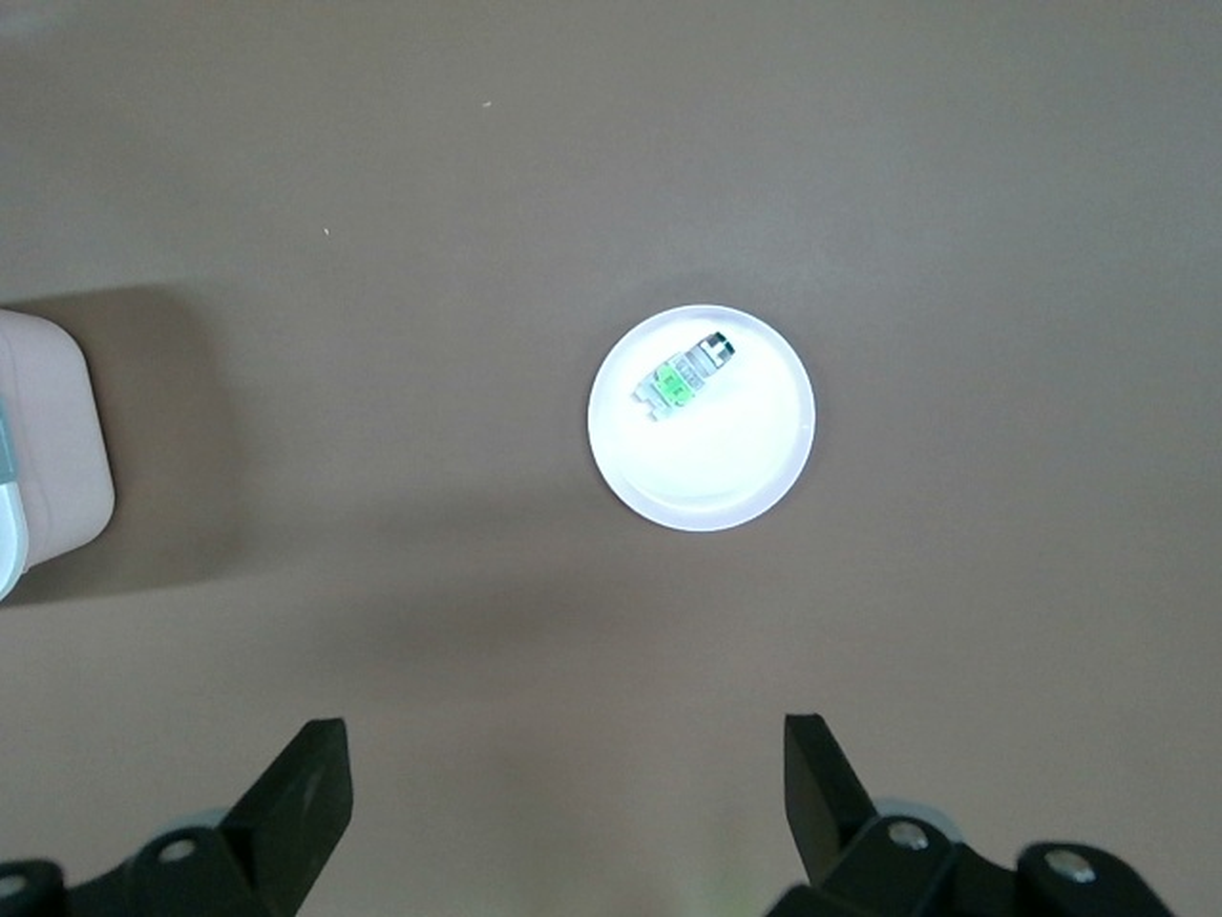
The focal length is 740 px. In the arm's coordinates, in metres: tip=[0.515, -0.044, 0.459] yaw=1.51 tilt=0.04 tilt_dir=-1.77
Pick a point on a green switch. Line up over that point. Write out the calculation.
Green switch: at (680, 377)
Spot straight below the gripper: (621, 473)
Offset right in the image ≈ 0.048 m
Offset up in the image ≈ 0.079 m
Image right, in the arm's axes = (cos(yaw), sin(yaw)) = (cos(1.51), sin(1.51)) = (0.061, 0.998)
Image up, in the arm's axes = (-sin(yaw), cos(yaw)) = (-0.998, 0.061)
Move = offset right · image right + offset up · image up = 0.048 · (0.061, 0.998) + 0.079 · (-0.998, 0.061) = (-0.076, 0.053) m
Target = tip + move = (0.515, -0.044) + (-0.076, 0.053) = (0.439, 0.009) m
Distance to move = √((-0.076)² + 0.053²) = 0.093 m
Already lined up (within 0.02 m)? 0.093 ≥ 0.02, so no
